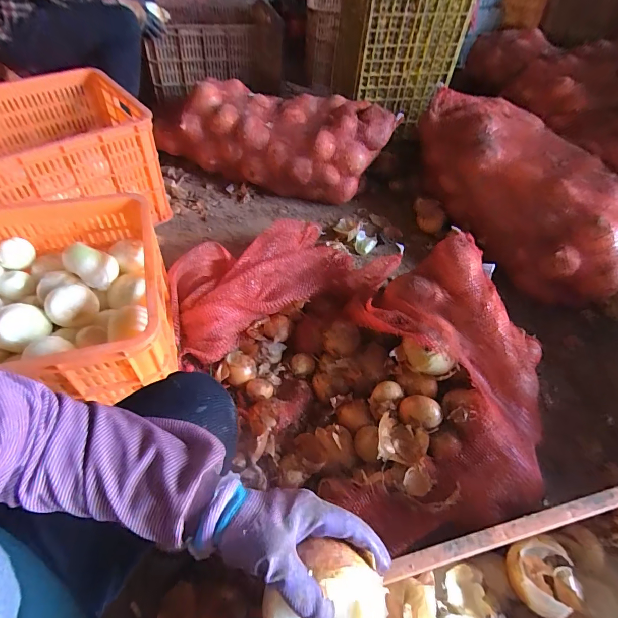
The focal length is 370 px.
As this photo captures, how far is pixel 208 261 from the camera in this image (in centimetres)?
79.0

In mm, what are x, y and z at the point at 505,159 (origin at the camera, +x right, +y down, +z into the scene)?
(502, -382, 978)

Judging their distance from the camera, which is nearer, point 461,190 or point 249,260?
point 249,260

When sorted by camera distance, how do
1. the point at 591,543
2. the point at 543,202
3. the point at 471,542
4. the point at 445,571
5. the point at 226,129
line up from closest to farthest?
1. the point at 471,542
2. the point at 445,571
3. the point at 591,543
4. the point at 543,202
5. the point at 226,129

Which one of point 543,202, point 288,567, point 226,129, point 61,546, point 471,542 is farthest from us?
point 226,129

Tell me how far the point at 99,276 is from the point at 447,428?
0.637 meters

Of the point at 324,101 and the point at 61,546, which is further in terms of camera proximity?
the point at 324,101

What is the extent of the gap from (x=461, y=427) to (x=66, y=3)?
1151 millimetres

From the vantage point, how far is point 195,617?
1.724 feet

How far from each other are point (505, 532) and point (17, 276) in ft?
2.594

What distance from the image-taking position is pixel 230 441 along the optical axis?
37.3 cm

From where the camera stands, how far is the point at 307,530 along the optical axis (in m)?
0.286

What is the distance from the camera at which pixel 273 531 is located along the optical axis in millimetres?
272

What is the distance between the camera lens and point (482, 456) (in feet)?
1.981

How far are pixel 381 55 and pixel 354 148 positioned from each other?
0.980ft

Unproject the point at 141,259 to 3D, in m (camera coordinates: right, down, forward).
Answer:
(-0.311, -0.091, 0.682)

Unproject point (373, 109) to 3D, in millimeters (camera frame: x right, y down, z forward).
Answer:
(175, -544, 1033)

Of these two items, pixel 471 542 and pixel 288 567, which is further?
pixel 471 542

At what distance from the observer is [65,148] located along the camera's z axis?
72.0cm

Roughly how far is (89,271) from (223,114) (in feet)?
2.084

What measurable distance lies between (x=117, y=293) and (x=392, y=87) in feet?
3.451

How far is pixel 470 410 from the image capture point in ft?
2.056

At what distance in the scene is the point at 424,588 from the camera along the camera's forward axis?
39.3 centimetres
